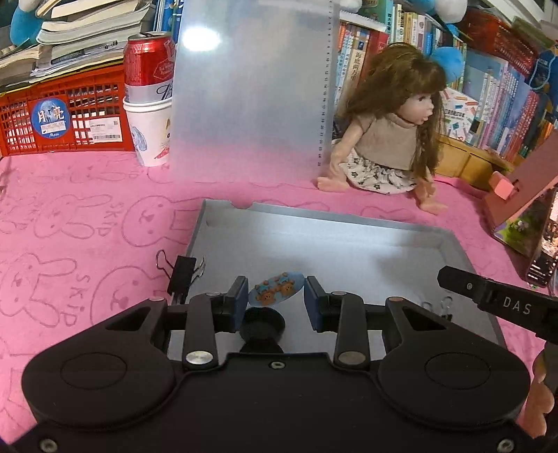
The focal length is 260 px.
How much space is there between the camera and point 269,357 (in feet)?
0.201

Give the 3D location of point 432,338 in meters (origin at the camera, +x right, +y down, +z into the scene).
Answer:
(0.046, 0.035, 0.061)

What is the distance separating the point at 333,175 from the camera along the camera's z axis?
35.9cm

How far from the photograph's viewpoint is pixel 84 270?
197 mm

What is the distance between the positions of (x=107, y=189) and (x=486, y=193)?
2.326 feet

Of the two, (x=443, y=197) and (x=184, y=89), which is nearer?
(x=184, y=89)

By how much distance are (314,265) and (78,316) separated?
0.227 metres

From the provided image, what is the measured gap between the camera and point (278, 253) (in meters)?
0.253

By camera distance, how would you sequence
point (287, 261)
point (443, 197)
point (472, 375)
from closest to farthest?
1. point (472, 375)
2. point (287, 261)
3. point (443, 197)

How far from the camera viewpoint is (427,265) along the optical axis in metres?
0.275

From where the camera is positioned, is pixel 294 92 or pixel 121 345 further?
pixel 294 92

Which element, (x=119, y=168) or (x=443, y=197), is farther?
(x=443, y=197)

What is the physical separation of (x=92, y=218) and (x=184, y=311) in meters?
0.241

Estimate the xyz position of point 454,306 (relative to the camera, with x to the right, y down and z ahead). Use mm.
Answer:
(203, 100, 235)

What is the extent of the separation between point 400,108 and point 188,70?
28.7 cm

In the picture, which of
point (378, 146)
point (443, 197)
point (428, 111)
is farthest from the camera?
point (443, 197)

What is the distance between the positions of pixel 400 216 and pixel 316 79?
0.231 metres

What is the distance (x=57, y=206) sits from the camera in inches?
9.70

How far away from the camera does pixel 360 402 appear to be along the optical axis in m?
0.044

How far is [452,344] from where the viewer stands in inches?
2.19

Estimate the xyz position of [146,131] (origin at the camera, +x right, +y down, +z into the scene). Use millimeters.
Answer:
(-172, -116, 297)

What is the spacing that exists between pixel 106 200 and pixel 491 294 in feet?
1.270

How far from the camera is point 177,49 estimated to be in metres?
0.264
